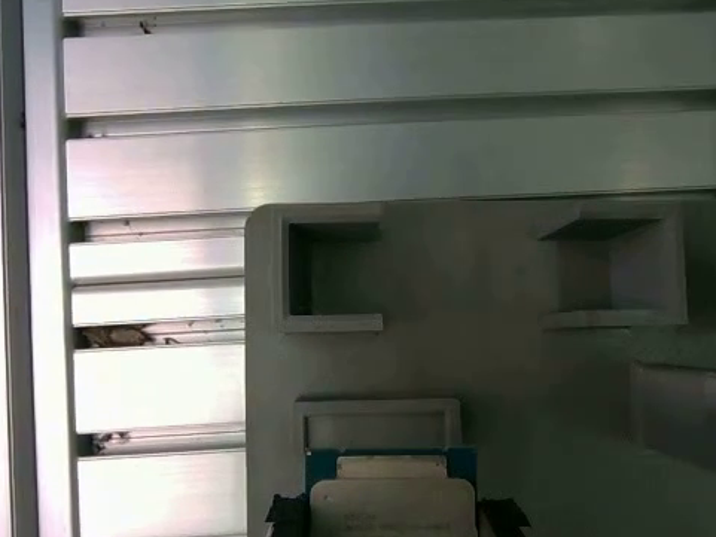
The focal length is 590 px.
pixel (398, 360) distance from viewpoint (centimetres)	21.3
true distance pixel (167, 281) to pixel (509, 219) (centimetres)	13.0
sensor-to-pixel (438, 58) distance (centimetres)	23.1
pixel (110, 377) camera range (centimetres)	21.6
